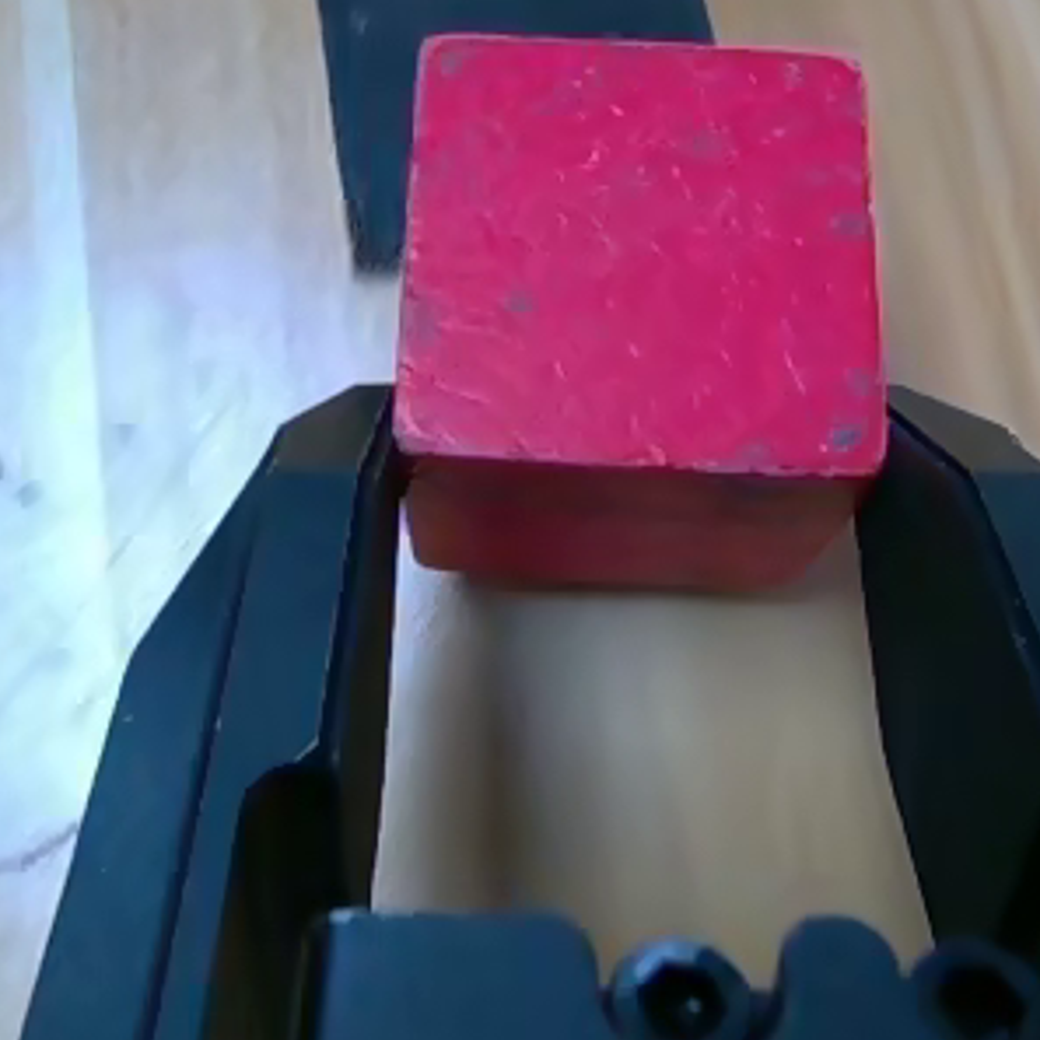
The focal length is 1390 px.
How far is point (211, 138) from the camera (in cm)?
17.2
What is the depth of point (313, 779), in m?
0.079
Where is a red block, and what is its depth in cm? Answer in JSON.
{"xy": [639, 386], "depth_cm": 11.1}
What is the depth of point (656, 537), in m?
0.124
